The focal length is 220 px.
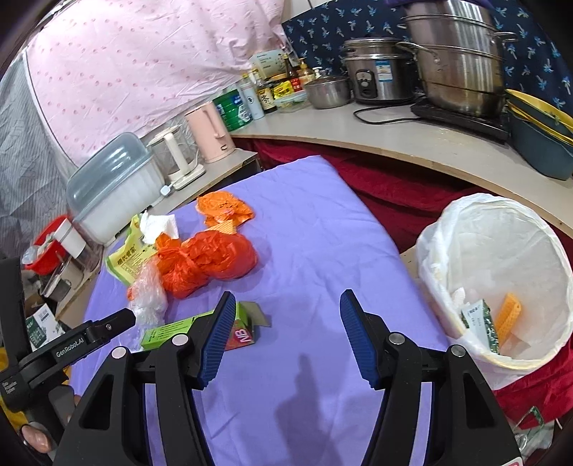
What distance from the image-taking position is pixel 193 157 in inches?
31.53

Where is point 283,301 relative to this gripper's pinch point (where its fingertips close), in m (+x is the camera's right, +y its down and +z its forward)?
(-0.007, 0.037, 0.137)

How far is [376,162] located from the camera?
538 mm

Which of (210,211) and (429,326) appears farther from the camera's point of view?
(210,211)

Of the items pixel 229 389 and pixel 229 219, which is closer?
pixel 229 389

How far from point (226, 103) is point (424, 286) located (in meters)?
0.990

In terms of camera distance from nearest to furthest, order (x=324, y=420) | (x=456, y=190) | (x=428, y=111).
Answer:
(x=324, y=420) → (x=456, y=190) → (x=428, y=111)

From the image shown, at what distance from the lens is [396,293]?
9.03 inches

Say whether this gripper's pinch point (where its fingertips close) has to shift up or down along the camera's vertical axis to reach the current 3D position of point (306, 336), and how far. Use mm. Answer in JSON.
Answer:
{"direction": "down", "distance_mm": 67}

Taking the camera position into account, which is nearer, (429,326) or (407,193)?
(429,326)

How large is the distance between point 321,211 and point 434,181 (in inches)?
11.57

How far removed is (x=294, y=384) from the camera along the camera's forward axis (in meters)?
0.190

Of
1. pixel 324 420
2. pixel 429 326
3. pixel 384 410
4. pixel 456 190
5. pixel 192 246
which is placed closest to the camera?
pixel 384 410

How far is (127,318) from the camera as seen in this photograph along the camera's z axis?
15.6 cm

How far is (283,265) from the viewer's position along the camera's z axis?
1.011ft

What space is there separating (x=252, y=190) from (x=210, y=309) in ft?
0.947

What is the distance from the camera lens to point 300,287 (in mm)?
275

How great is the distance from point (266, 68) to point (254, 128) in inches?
19.18

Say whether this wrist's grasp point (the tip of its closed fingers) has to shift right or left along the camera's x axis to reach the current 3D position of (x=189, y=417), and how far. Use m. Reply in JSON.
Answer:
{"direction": "left", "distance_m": 0.028}

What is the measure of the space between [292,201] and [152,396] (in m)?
0.400

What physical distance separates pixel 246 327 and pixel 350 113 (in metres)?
0.698

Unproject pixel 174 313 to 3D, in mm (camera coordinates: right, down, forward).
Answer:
(-174, 111, 296)

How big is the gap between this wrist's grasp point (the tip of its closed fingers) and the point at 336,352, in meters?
0.118

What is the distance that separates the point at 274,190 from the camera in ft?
1.500

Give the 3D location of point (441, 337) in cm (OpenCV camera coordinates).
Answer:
(16.1, 10.0, 17.6)

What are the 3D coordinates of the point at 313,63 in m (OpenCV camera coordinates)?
(0.140, -0.994, 0.946)

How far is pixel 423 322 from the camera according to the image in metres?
0.195
